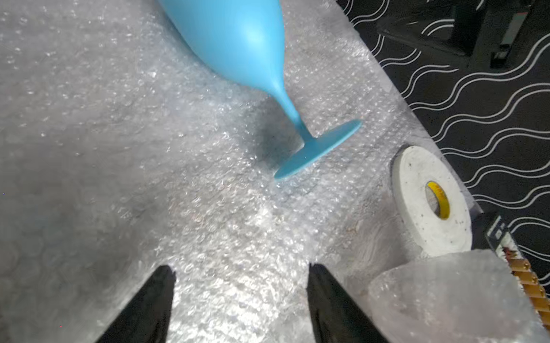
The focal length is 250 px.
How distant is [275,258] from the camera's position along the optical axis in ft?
0.62

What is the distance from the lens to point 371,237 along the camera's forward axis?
0.819 ft

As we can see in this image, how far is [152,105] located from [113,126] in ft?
0.10

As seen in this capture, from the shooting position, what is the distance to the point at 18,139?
119 mm

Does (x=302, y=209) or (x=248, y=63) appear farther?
(x=302, y=209)

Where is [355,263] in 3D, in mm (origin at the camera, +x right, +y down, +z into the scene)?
(67, 73, 230)

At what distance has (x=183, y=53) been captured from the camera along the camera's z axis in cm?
19.0

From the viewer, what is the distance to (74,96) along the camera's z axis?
139 millimetres

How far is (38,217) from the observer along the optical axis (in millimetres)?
119

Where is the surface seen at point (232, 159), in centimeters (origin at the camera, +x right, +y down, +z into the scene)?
(-3.4, -1.0, 19.0)

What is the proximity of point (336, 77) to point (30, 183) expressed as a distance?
0.29 m

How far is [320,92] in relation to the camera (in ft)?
0.89

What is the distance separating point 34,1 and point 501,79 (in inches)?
19.32

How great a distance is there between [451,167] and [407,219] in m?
0.22

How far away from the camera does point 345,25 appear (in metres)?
0.34

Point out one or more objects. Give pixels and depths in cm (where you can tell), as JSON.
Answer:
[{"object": "blue glass", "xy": [223, 10]}, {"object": "bubble wrap", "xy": [220, 239], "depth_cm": 17.0}]

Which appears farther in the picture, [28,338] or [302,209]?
[302,209]

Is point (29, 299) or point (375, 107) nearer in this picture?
point (29, 299)
